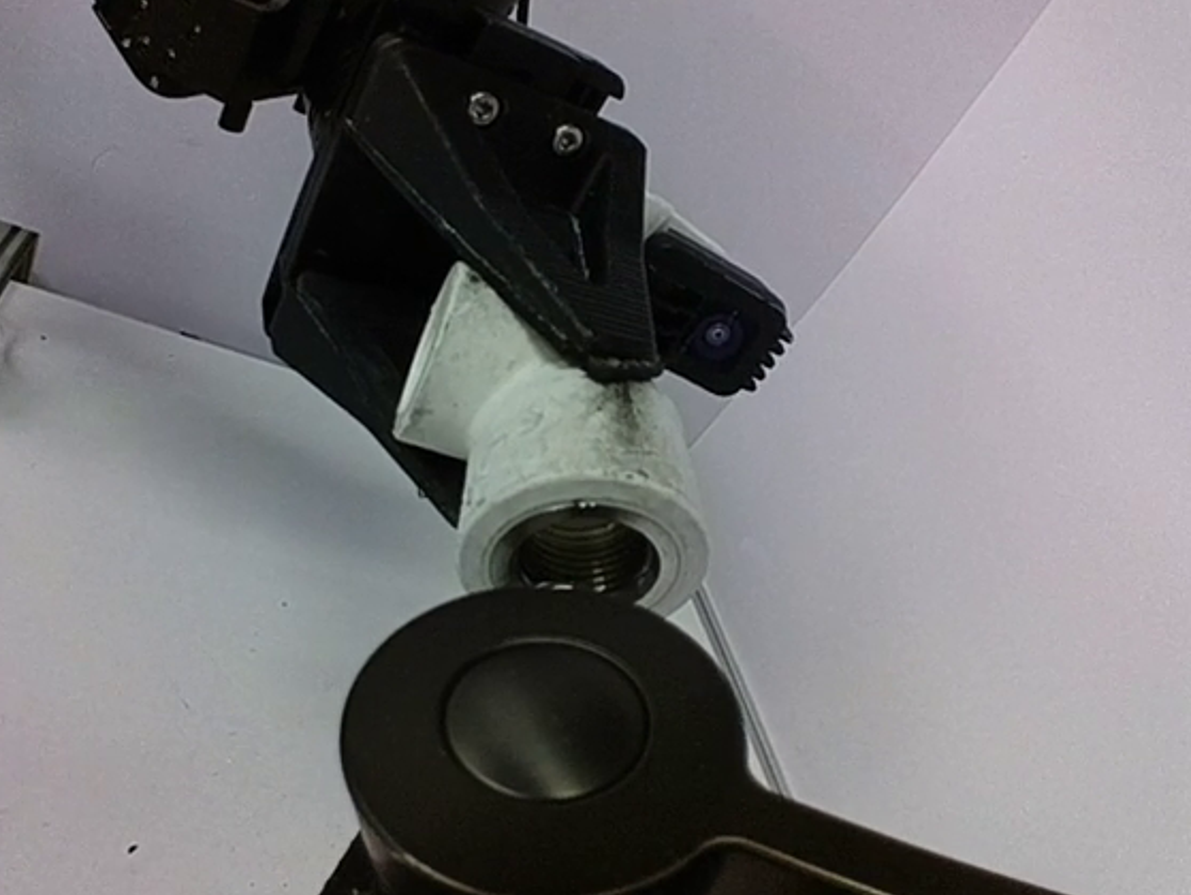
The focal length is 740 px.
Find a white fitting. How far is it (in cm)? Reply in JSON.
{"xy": [553, 443], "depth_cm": 10.2}
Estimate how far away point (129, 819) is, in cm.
30.6
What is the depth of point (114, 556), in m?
0.417
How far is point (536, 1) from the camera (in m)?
0.512
